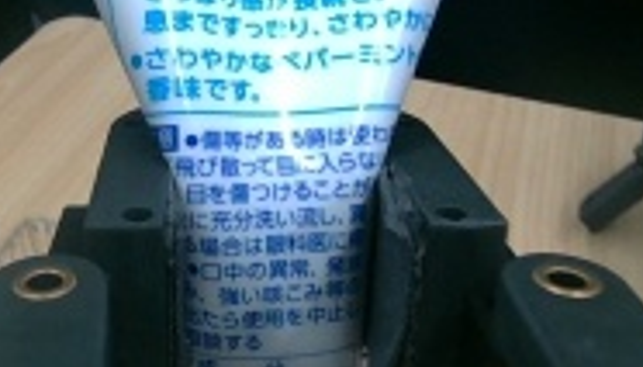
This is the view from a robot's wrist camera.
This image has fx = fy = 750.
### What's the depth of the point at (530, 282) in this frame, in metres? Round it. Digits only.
0.08

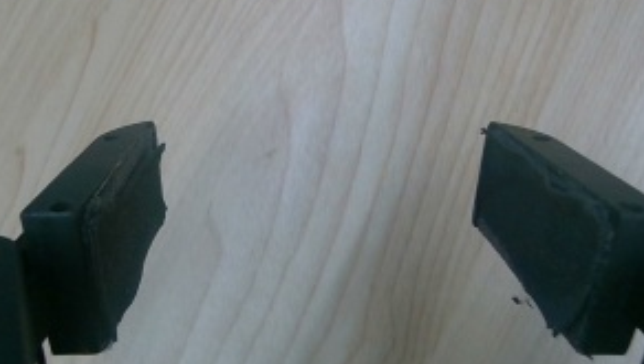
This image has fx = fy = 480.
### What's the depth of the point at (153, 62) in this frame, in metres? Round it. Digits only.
0.19

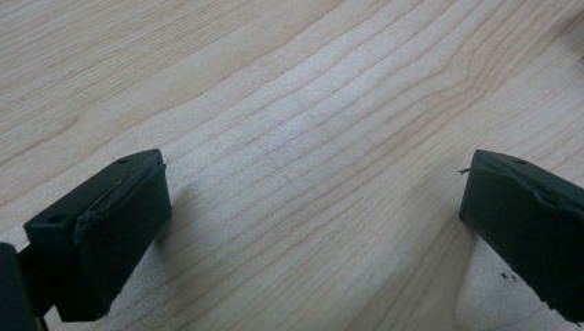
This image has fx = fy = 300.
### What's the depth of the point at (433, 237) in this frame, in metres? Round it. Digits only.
0.09

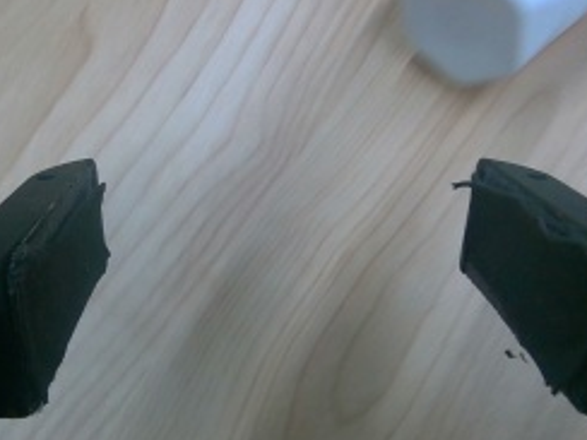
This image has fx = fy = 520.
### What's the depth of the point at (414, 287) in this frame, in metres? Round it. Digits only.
0.13

